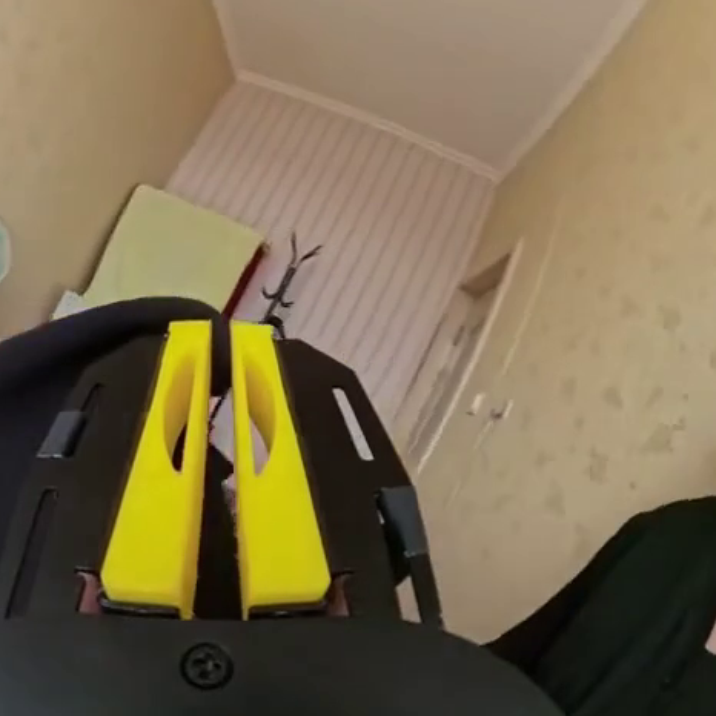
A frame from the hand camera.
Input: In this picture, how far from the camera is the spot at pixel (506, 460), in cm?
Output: about 159.7 cm
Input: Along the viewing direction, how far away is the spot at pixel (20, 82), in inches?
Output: about 54.8 in
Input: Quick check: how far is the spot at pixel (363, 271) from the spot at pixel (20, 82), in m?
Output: about 2.666 m
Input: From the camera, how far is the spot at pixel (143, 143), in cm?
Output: about 260.5 cm
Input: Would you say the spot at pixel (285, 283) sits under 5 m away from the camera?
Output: yep
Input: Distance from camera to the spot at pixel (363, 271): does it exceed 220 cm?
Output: yep
